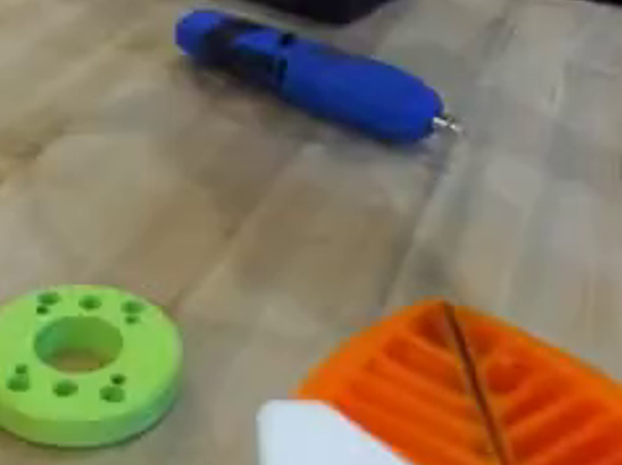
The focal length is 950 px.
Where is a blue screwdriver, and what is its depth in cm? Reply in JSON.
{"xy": [367, 95], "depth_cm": 60.2}
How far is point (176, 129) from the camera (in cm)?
61.6
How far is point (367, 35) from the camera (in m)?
0.776
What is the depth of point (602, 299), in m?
0.500
